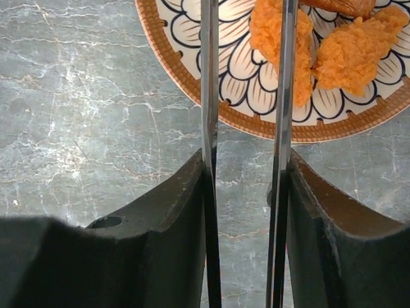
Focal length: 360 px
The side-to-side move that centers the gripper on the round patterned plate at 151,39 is 5.6 cm left.
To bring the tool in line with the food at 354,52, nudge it right.
